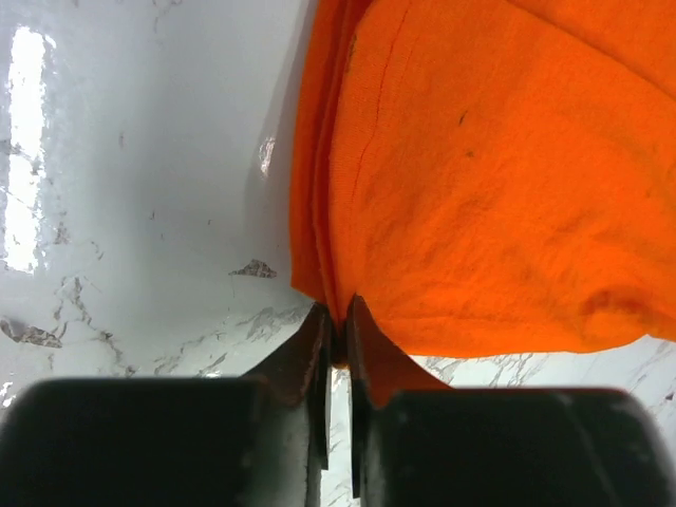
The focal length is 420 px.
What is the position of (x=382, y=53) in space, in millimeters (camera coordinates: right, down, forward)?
(11, -58, 119)

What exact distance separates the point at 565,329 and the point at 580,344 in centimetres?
2.0

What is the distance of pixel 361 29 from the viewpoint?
11.3 centimetres

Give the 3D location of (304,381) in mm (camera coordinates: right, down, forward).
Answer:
(-7, 23, 76)

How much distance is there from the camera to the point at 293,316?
14.9 cm

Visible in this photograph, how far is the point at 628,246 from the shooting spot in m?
0.21

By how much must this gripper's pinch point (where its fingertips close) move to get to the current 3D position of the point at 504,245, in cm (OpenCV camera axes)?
(6.8, -2.3, 2.1)

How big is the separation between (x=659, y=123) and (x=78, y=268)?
226 millimetres

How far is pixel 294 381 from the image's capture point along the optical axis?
0.08m

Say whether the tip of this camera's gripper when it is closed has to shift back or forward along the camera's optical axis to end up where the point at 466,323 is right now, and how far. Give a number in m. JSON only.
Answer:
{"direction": "forward", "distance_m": 0.033}

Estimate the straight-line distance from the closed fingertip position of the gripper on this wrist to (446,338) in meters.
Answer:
0.06

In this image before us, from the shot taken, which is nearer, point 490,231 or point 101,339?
point 101,339

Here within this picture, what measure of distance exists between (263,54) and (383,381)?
3.37 inches

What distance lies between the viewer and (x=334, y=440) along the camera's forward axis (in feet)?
0.30

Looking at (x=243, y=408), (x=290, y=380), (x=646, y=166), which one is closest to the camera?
(x=243, y=408)

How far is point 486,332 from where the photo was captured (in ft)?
0.62

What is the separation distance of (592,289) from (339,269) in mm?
147

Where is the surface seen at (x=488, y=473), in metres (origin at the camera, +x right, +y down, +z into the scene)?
(0.010, 0.016, 0.029)

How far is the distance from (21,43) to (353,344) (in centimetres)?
9.7

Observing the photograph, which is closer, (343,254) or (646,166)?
(343,254)

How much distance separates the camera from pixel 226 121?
0.11 metres

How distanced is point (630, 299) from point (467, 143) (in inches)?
6.13

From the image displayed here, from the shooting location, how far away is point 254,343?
147 mm

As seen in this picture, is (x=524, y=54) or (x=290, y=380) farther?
(x=524, y=54)

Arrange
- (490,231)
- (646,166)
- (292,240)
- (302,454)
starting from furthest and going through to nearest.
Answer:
(646,166) → (490,231) → (292,240) → (302,454)

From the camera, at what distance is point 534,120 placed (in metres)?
0.15

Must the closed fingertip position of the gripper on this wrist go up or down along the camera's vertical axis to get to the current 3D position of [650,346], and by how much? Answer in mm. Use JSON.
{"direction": "down", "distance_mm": 47}
